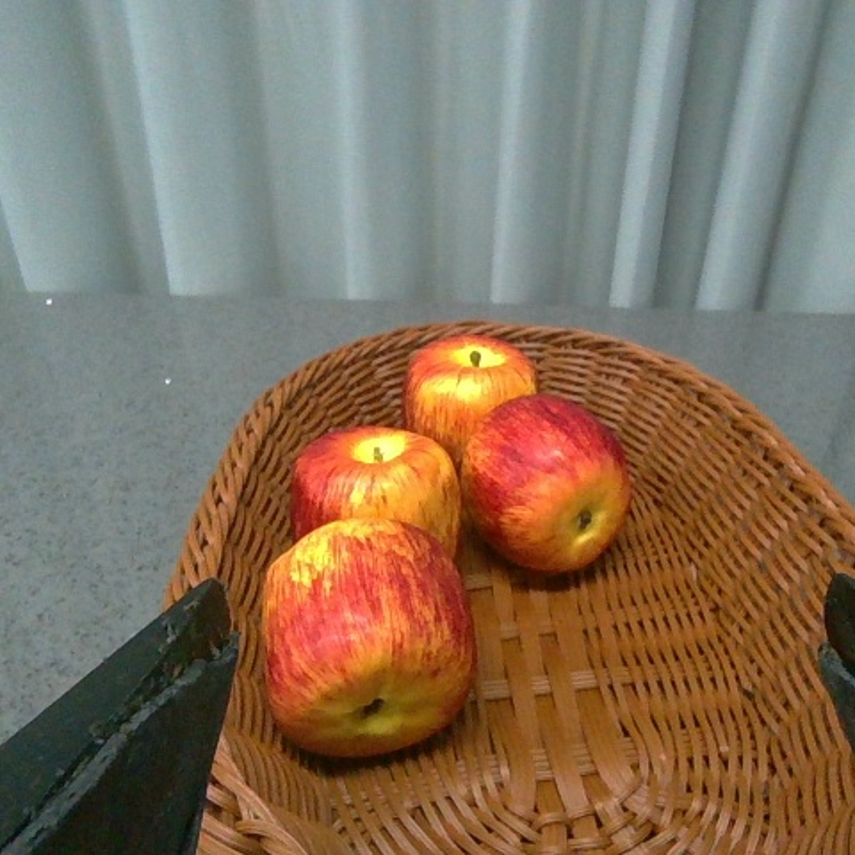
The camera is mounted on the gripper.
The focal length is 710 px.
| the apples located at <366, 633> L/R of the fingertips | left |
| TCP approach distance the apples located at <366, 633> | 7 centimetres |
